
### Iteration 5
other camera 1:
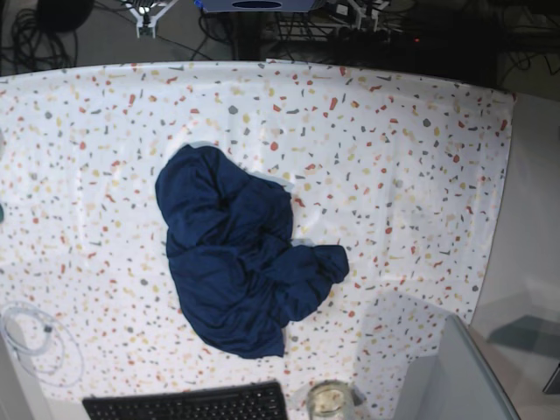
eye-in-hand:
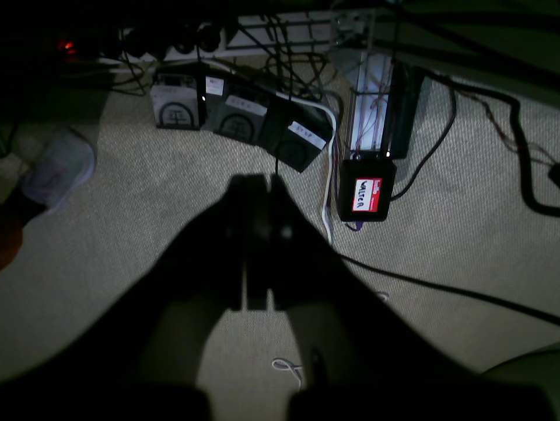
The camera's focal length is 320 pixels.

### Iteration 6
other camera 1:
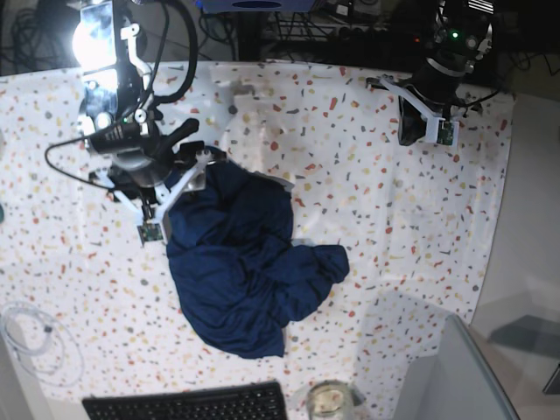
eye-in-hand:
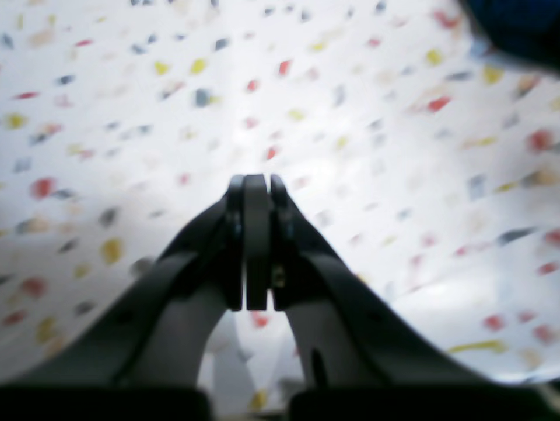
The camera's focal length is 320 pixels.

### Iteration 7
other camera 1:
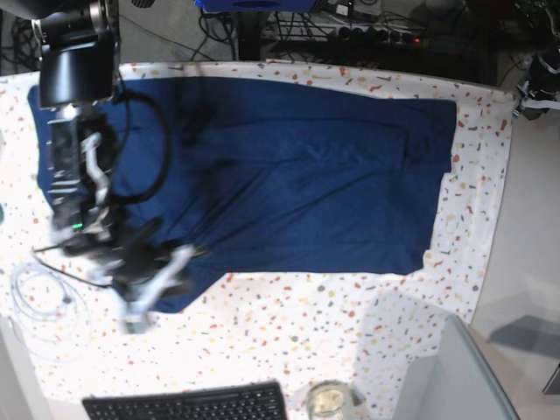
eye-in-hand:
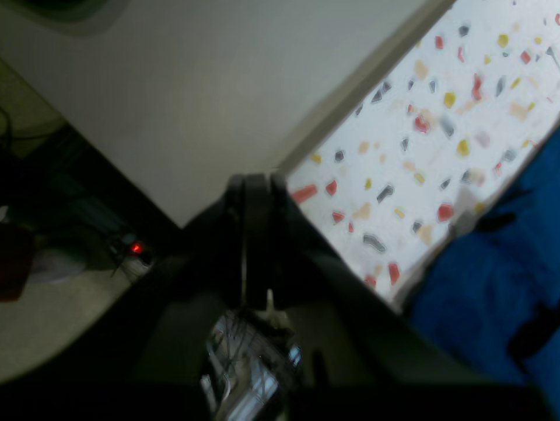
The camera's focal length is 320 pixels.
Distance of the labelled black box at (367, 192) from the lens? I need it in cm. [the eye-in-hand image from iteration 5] About 63.6 centimeters.
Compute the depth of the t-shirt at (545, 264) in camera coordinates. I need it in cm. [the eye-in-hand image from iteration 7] It's roughly 24.2 centimeters from the lens.
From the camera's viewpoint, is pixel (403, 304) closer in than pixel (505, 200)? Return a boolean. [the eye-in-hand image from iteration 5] False
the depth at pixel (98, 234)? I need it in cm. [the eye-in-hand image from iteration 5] The depth is 78.2 centimeters.
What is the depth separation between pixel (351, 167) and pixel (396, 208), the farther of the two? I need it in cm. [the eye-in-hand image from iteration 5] 15.8 centimeters more distance.
